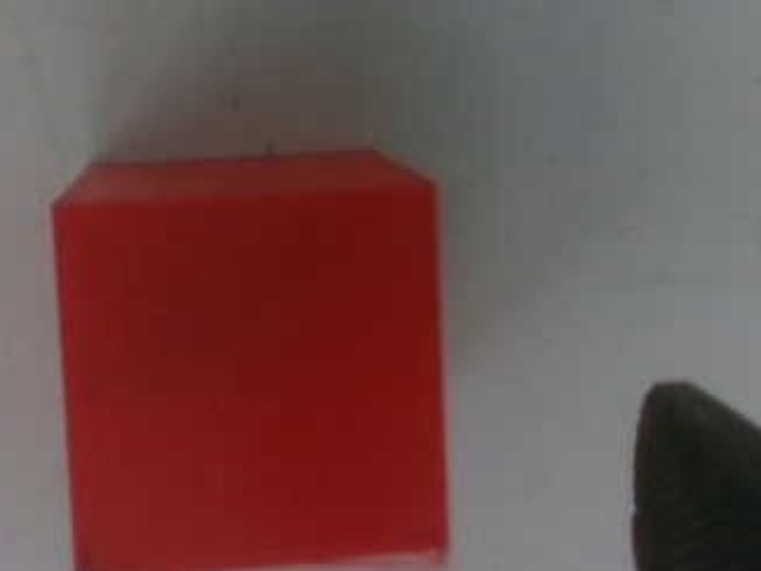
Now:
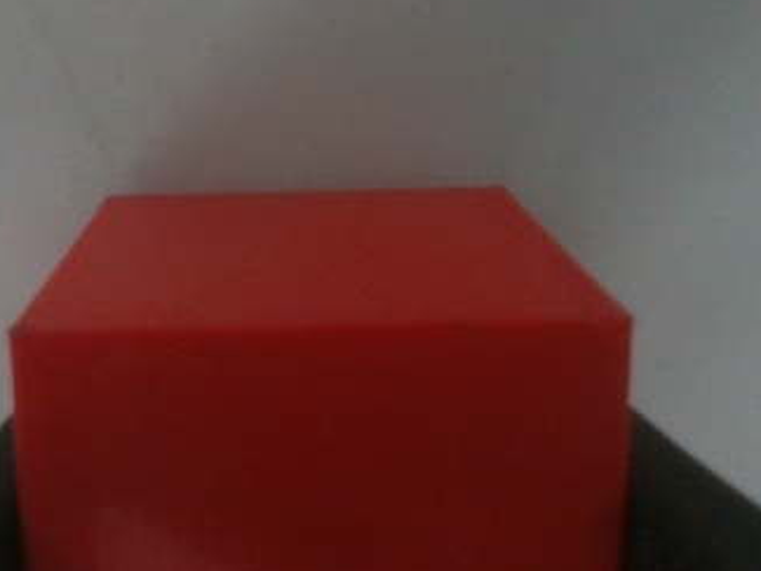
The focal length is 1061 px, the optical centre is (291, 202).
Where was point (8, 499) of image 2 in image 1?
on the gripper
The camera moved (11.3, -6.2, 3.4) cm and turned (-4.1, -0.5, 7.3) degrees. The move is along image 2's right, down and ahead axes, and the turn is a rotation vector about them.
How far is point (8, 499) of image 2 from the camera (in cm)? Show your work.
Same point in image 1: it moves with the camera, so can't triangulate
Depth by eye ≈ 9.3 cm
